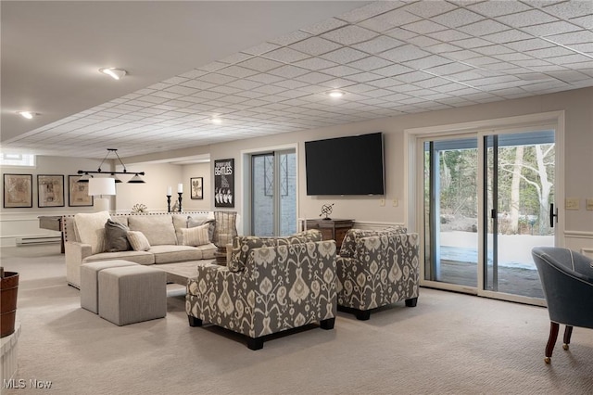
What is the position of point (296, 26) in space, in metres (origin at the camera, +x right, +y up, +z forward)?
(0.00, 0.86, 2.38)

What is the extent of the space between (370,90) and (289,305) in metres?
2.36

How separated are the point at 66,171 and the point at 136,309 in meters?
9.42

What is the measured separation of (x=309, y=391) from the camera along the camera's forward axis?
298cm

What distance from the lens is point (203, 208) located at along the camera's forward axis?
12906 millimetres

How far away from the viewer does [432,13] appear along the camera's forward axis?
2854 mm

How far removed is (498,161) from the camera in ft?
18.6

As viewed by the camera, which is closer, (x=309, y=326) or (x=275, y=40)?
(x=275, y=40)

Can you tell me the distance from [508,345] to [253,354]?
6.85 feet

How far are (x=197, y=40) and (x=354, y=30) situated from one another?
110cm

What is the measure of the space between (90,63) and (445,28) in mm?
2320

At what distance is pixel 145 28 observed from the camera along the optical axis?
239 centimetres

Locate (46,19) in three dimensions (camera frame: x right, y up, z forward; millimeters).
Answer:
(-1187, 843, 2254)

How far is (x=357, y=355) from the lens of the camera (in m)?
3.62

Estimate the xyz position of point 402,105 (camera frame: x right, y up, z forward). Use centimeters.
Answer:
(127, 110, 567)

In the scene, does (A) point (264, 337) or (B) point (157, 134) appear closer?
(A) point (264, 337)

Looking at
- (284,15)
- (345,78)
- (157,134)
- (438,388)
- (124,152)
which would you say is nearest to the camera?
(284,15)

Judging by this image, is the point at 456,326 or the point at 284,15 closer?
the point at 284,15

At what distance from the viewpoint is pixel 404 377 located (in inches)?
126

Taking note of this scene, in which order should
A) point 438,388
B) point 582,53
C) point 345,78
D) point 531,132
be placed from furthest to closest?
point 531,132 → point 345,78 → point 582,53 → point 438,388

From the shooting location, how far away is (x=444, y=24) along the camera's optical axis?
3.04 metres

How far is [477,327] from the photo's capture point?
442 cm

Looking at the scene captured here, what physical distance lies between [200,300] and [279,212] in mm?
4349
